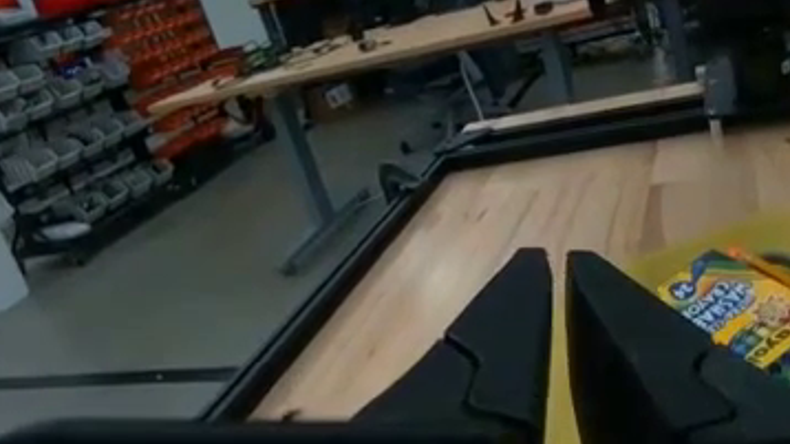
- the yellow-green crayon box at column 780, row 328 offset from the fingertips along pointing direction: 22.1 centimetres
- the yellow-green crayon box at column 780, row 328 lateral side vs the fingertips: right
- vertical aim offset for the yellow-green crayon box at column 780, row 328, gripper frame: down by 14.8 centimetres
